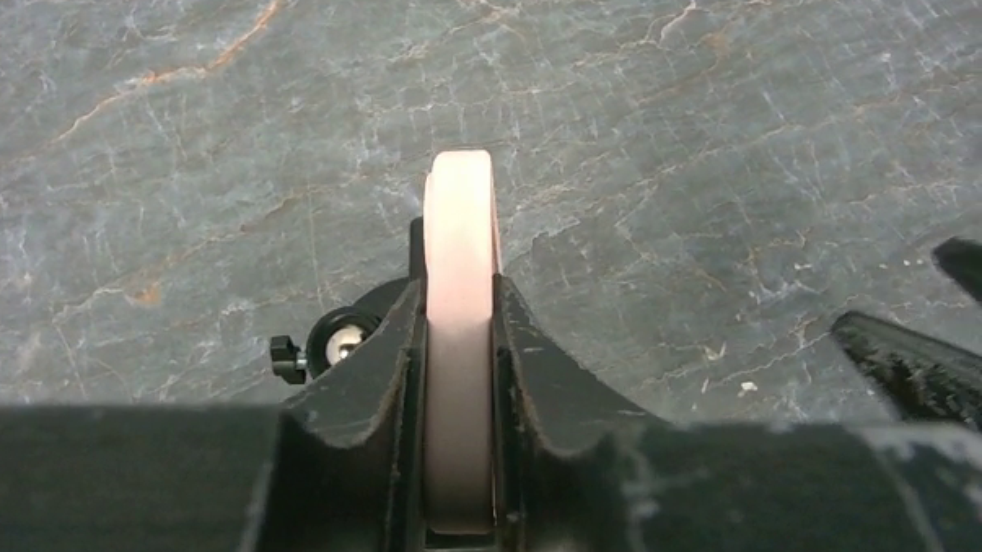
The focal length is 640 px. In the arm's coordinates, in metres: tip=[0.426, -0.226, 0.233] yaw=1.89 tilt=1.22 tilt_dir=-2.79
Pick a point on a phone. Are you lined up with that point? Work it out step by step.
Phone: pixel (461, 214)
Spot straight below the gripper: (463, 294)
Gap right in the image ≈ 0.002 m
Gap up in the image ≈ 0.009 m
Image right, in the arm's axes = (cos(yaw), sin(yaw)) = (cos(1.89), sin(1.89)) = (-0.314, 0.949)
Image up, in the arm's axes = (-sin(yaw), cos(yaw)) = (-0.949, -0.314)
Move = gap right × image right + gap up × image up = 0.002 × (-0.314, 0.949) + 0.009 × (-0.949, -0.314) = (-0.009, -0.001) m
New position = tip + move = (0.426, -0.226) + (-0.009, -0.001) = (0.417, -0.227) m
Length of the move = √((-0.009)² + (-0.001)²) = 0.009 m
Lined up (within 0.02 m)? 0.009 < 0.02, so yes
